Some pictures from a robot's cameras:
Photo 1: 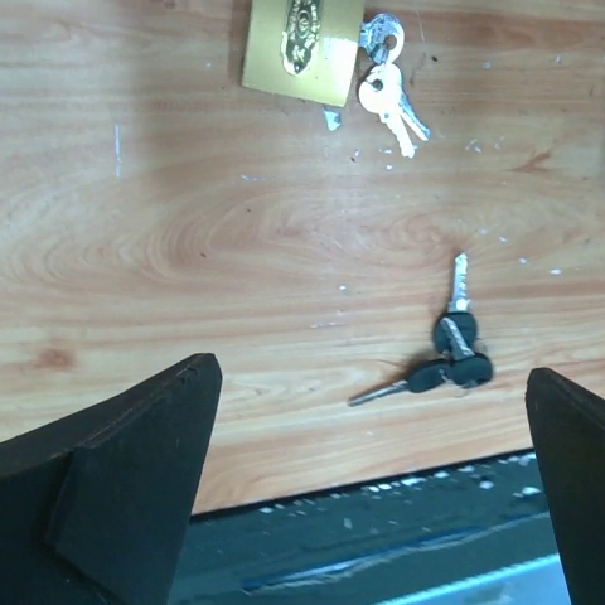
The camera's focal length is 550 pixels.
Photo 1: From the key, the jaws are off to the left as seen in the photo.
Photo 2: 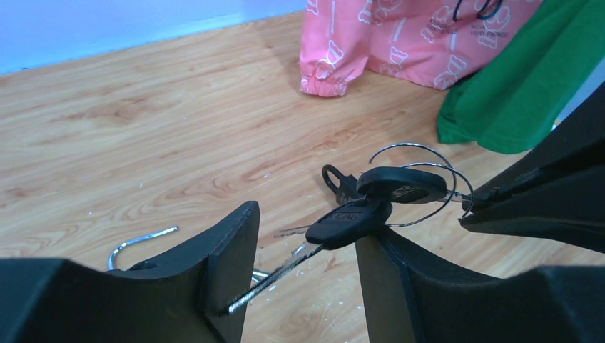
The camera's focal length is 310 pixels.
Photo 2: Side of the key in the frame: right.
